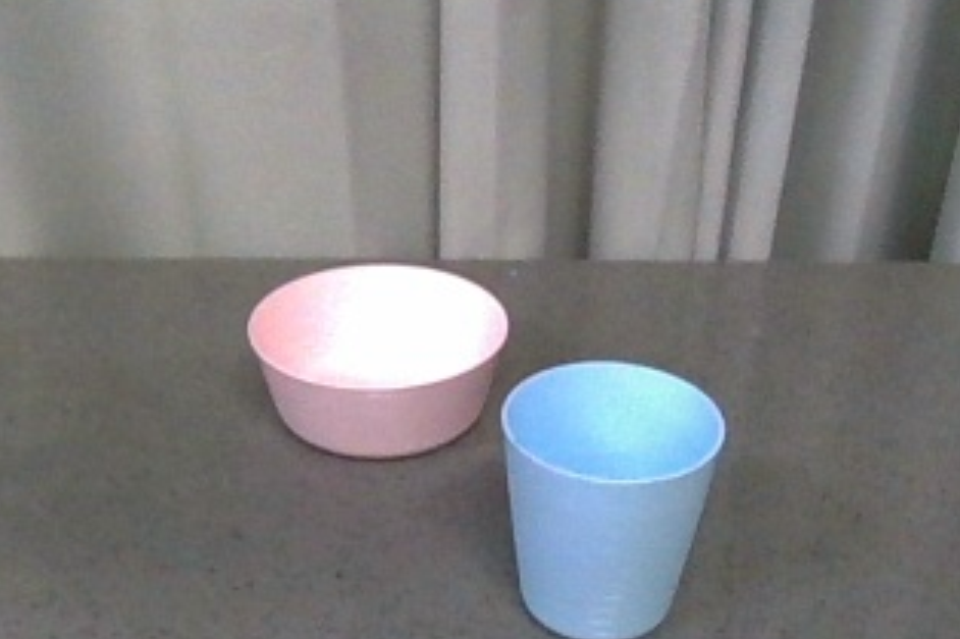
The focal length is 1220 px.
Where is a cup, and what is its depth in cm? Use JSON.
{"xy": [609, 441], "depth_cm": 46.3}
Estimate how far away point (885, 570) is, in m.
0.482
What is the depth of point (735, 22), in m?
0.636
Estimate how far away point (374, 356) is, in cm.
62.0
